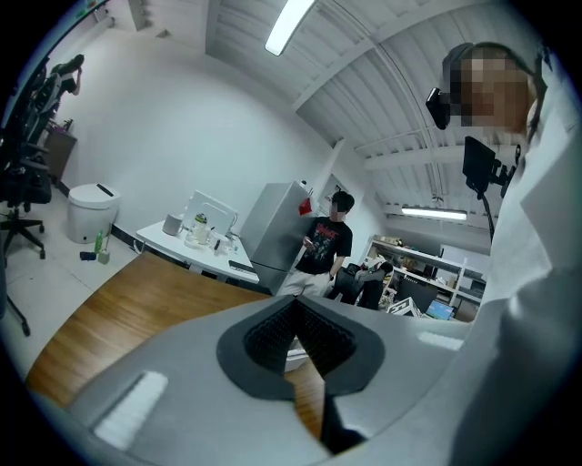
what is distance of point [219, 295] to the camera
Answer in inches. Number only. 16.9
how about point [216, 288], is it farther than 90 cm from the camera no
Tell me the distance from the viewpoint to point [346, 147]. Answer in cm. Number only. 203.4
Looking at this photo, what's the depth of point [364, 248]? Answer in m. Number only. 3.079
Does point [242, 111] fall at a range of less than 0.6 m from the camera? no
